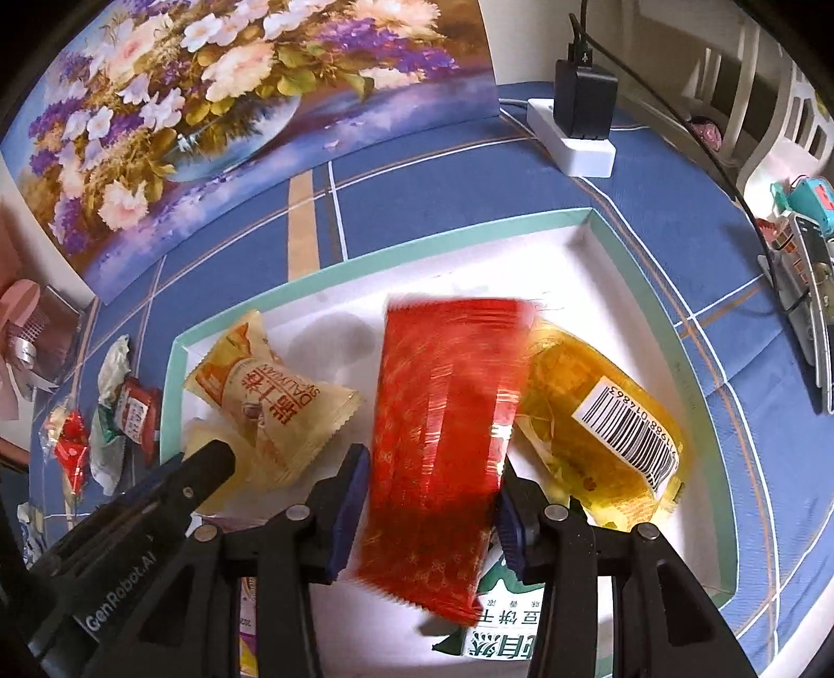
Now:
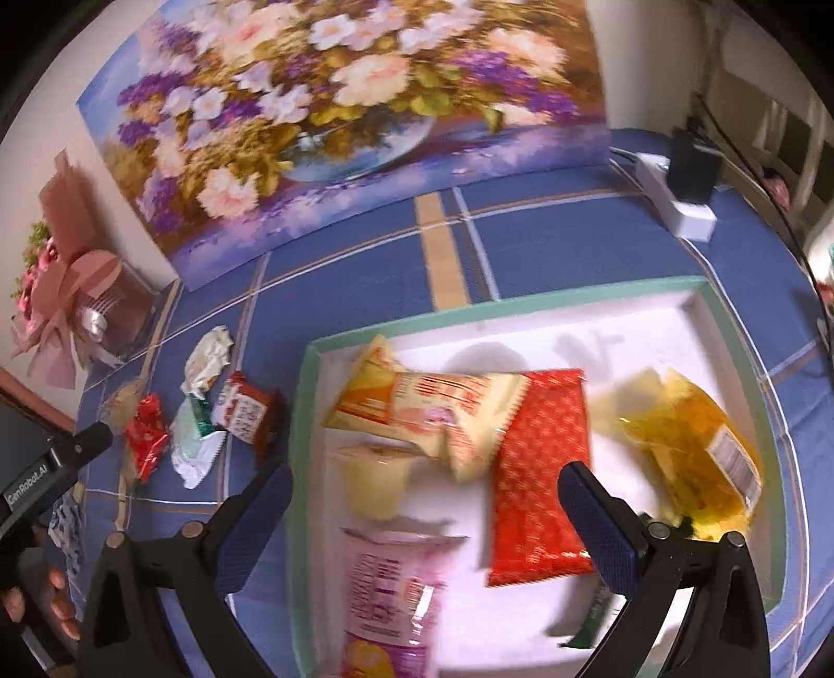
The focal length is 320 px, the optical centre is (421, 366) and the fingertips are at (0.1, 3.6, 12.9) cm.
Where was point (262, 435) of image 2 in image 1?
[148, 435]
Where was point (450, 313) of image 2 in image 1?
[292, 284]
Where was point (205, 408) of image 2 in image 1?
[110, 415]
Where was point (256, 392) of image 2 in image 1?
[141, 394]
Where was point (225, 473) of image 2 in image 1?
[132, 475]
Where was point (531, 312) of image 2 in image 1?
[380, 271]
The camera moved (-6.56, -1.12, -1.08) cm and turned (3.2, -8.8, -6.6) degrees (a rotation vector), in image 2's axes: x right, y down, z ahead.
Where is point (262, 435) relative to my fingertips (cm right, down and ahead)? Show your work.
Match in image 1: (148, 435)
Lens distortion: too large to triangulate
Depth ≈ 20.6 cm
Right of the camera ≈ -11.4 cm
Down from the camera ≈ 5.0 cm
Offset = (right, down, depth) - fingertips = (-11.4, 5.0, 20.6) - (0.1, 3.6, 12.9) = (-11.5, 1.4, 7.7) cm
Would closing now pinch that exact spot? no
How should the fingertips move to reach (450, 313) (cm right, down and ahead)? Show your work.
Match in image 1: (292, 284)
Lens distortion: too large to triangulate
Depth ≈ 19.8 cm
Right of the camera = (x - centre x) · depth / focal length = (450 - 421) · 19.8 / 320 = 1.8 cm
Down from the camera = (y - centre y) · depth / focal length = (313 - 366) · 19.8 / 320 = -3.3 cm
Offset = (right, down, depth) - fingertips = (1.8, -3.3, 19.8) - (0.1, 3.6, 12.9) = (1.7, -6.9, 6.9) cm
Would closing now pinch that exact spot? no
